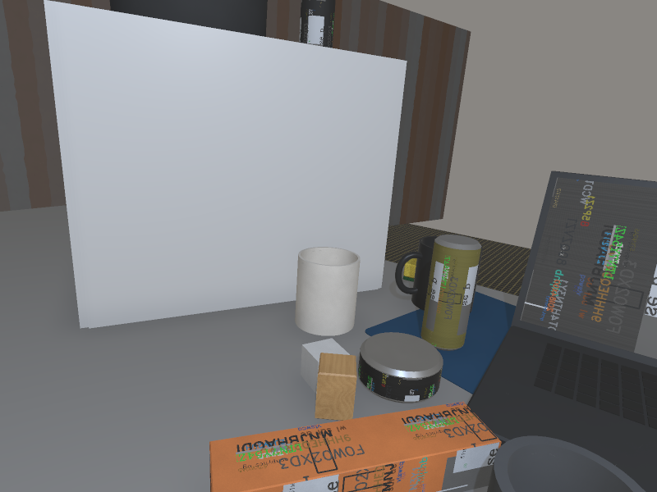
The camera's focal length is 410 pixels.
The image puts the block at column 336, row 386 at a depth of 0.356 m.
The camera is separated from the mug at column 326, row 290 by 0.497 m.
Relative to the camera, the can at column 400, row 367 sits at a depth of 0.392 m.
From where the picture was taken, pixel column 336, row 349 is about 0.415 m away.
